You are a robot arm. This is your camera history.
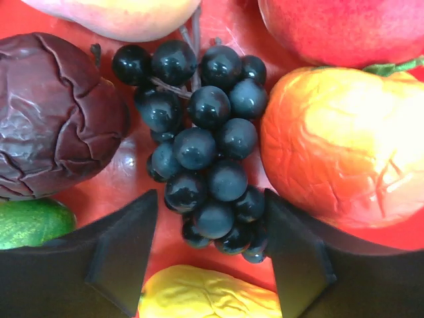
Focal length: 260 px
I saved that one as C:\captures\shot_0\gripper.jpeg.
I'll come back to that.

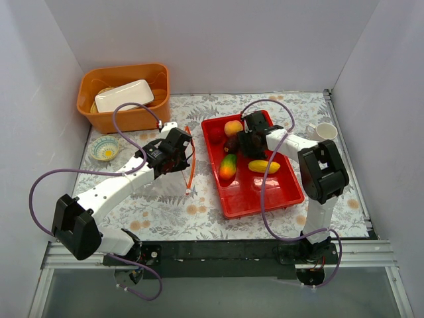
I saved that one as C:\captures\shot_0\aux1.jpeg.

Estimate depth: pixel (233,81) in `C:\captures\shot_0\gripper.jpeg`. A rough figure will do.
The depth is 112 mm.
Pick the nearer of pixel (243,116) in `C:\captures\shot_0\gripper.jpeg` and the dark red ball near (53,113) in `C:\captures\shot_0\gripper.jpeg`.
The dark red ball near (53,113) in `C:\captures\shot_0\gripper.jpeg` sits closer.
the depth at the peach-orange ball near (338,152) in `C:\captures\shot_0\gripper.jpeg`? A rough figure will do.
About 86 mm from the camera.
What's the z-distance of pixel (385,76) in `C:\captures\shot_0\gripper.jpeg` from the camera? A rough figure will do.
About 92 mm from the camera.
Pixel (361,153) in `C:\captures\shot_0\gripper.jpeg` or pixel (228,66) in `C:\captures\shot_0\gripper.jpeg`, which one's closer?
Going with pixel (361,153) in `C:\captures\shot_0\gripper.jpeg`.
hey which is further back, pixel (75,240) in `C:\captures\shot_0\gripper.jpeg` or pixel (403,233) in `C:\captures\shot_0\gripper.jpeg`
pixel (403,233) in `C:\captures\shot_0\gripper.jpeg`
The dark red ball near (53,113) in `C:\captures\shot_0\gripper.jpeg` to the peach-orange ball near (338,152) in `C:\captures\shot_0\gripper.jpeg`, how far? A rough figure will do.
Somewhere around 96 mm.
